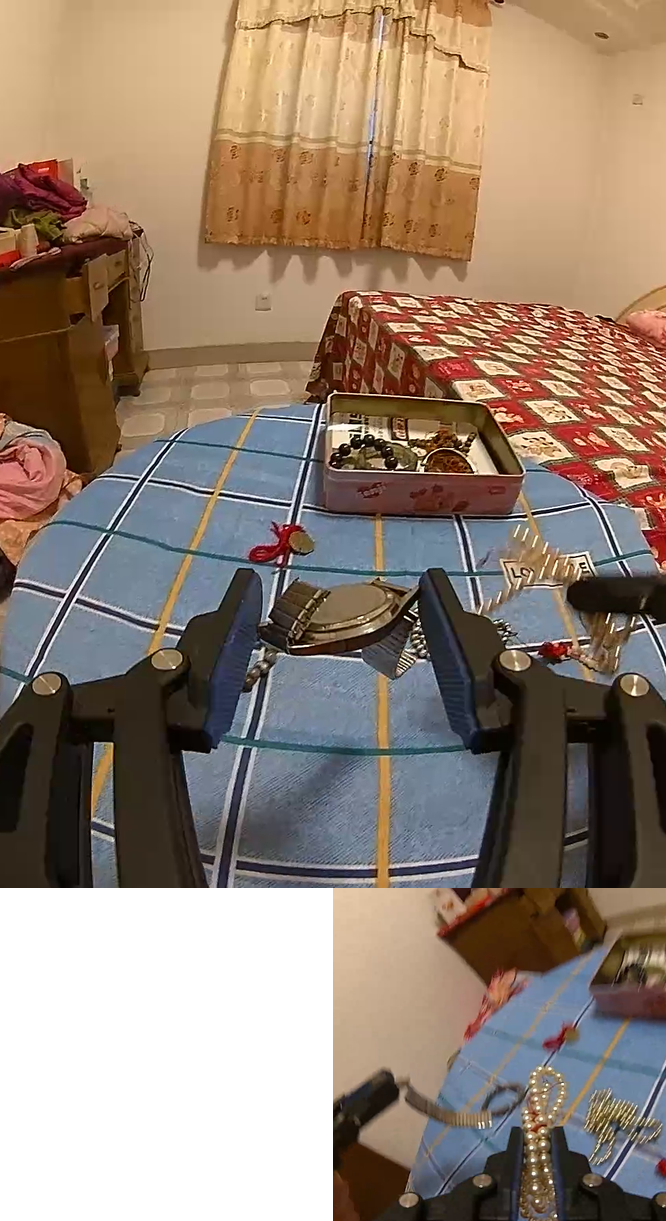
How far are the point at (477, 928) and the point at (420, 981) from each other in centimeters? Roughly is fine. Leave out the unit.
44
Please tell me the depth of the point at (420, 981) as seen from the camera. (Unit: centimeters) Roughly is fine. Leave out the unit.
129
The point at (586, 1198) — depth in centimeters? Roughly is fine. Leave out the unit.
6
